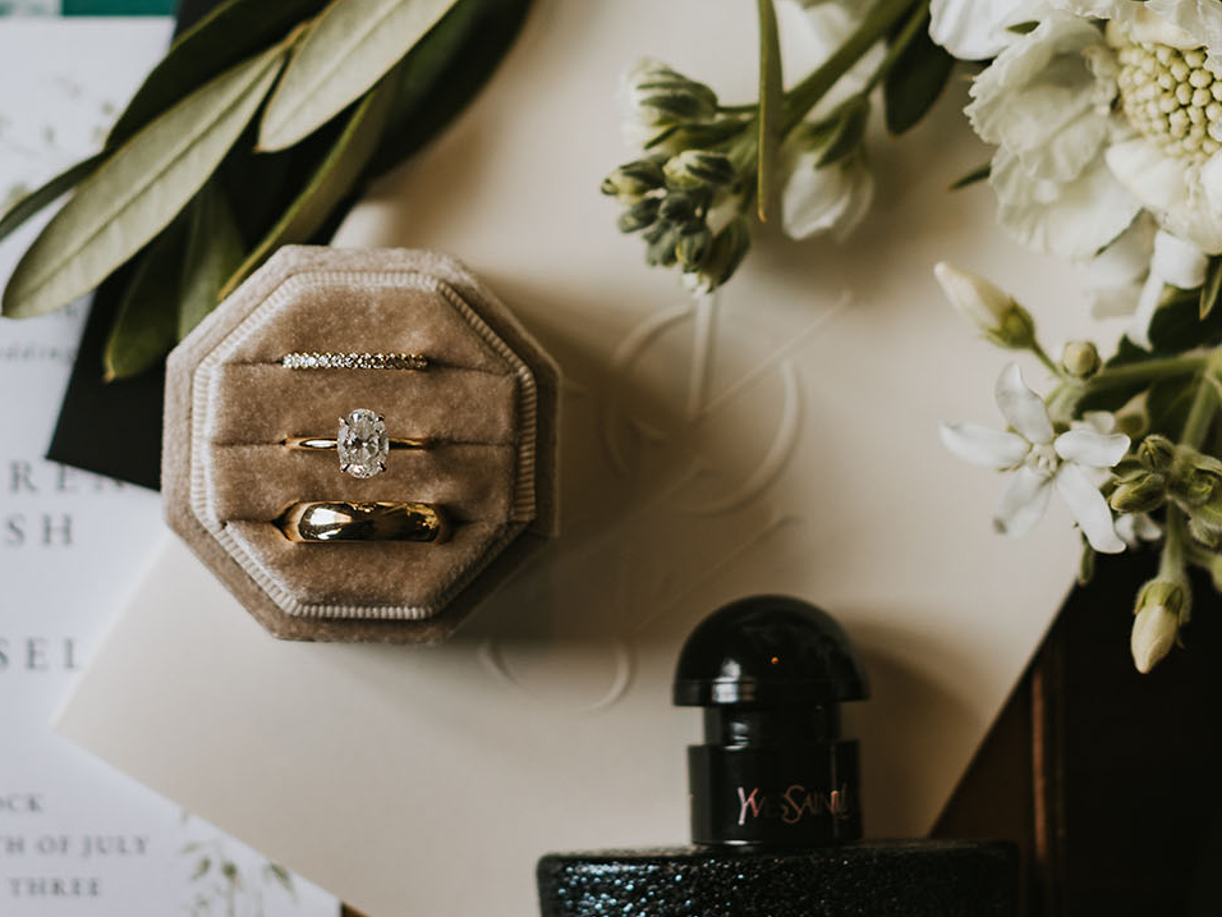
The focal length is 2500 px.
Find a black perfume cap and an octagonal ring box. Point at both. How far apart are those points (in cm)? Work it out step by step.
Black perfume cap: at (772, 727), depth ≈ 31.0 cm
Octagonal ring box: at (436, 404), depth ≈ 31.4 cm
Offset across the image ≈ 5.7 cm
Depth offset = 31.4 - 31.0 = 0.4 cm
Straight-line distance = sqrt(offset across the image^2 + depth offset^2) = sqrt(5.7^2 + 0.4^2) = 5.7 cm
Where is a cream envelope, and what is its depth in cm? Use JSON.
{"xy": [646, 501], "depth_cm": 34.4}
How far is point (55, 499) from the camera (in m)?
0.355
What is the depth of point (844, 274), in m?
0.345
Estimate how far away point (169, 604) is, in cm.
34.4
